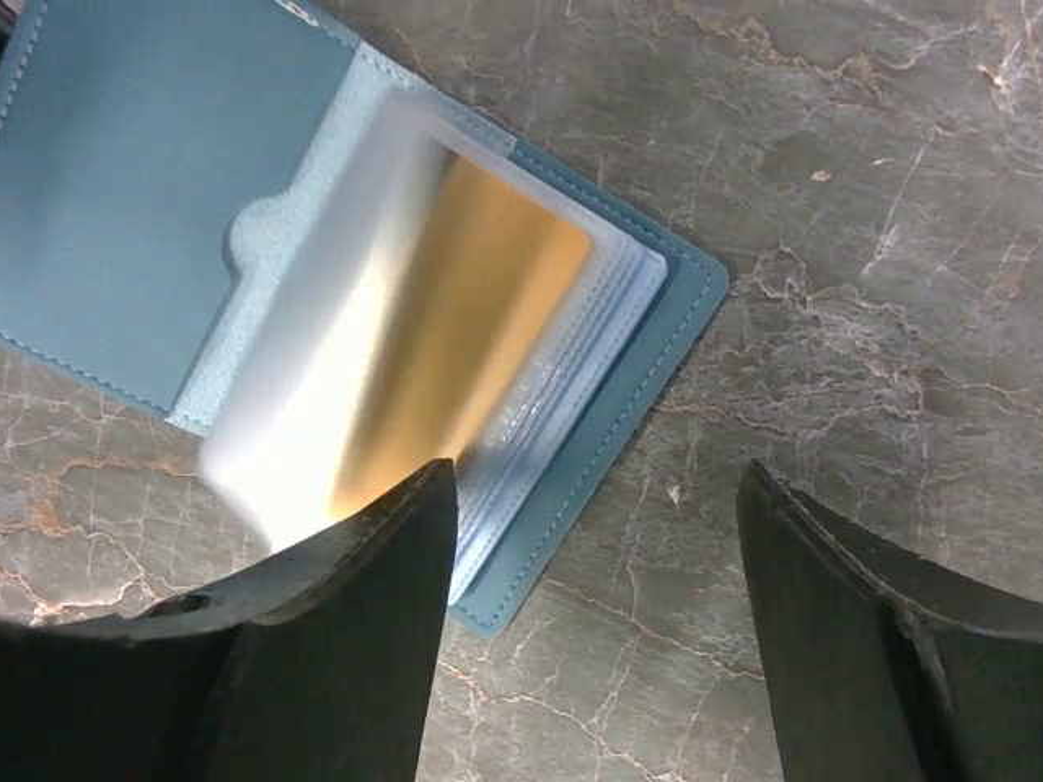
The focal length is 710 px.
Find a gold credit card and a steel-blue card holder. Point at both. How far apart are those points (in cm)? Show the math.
Gold credit card: pixel (437, 264), depth ≈ 15.5 cm
Steel-blue card holder: pixel (82, 267), depth ≈ 16.7 cm
Gap across the image ≈ 8.8 cm
Depth gap = 16.7 − 15.5 = 1.2 cm
Distance = √(gap across the image² + depth gap²) = √(8.8² + 1.2²) = 8.9 cm
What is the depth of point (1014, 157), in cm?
14.0
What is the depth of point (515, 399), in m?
0.157
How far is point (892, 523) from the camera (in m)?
0.149
